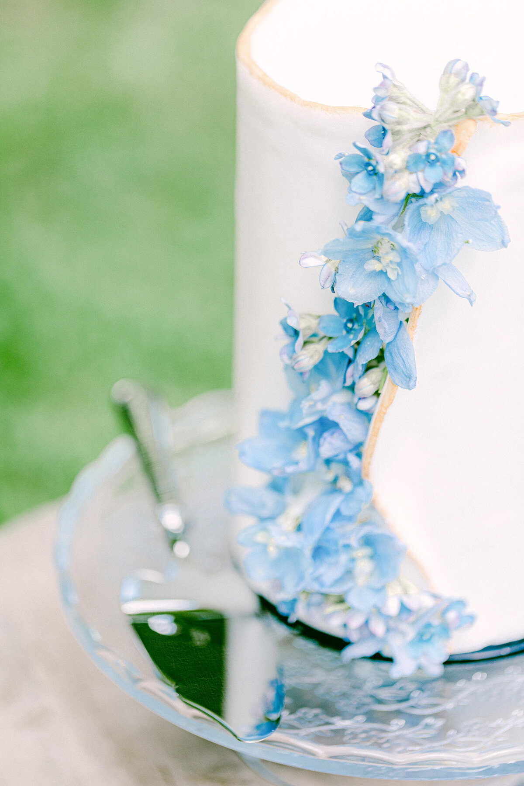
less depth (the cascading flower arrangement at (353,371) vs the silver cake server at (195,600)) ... the cascading flower arrangement
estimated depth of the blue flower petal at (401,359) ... 36 centimeters
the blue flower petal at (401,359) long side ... 2 centimeters
